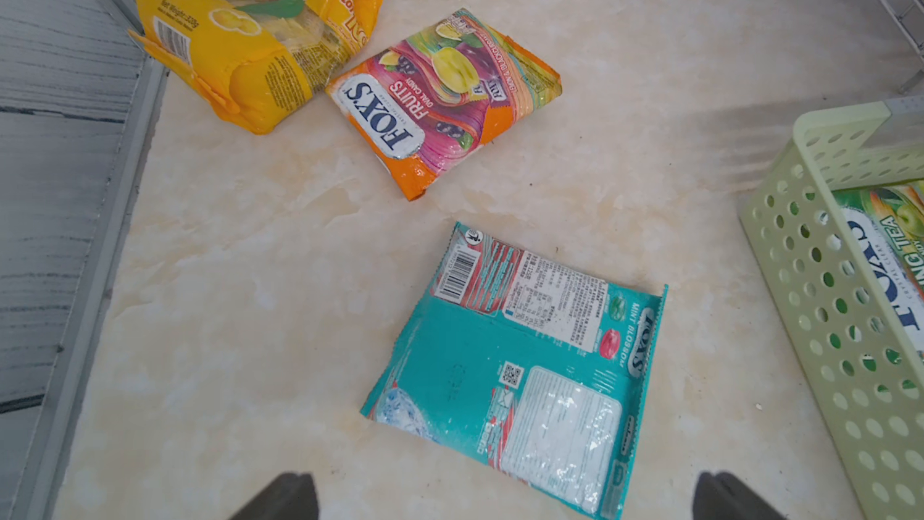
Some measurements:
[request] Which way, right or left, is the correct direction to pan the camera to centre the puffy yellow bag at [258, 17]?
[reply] left
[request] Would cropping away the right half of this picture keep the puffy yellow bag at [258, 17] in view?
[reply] yes
